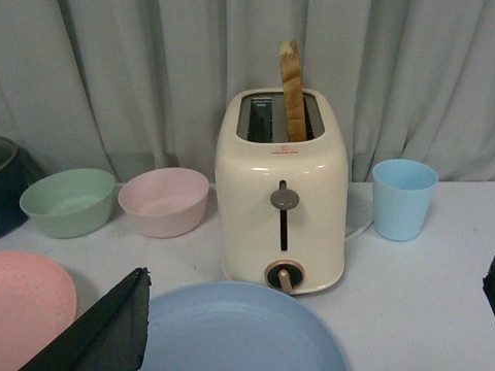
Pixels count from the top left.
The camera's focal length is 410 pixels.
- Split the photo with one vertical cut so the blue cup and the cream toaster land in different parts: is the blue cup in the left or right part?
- right
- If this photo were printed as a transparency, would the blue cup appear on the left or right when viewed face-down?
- left
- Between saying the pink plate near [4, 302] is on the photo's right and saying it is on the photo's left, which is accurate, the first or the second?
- the second
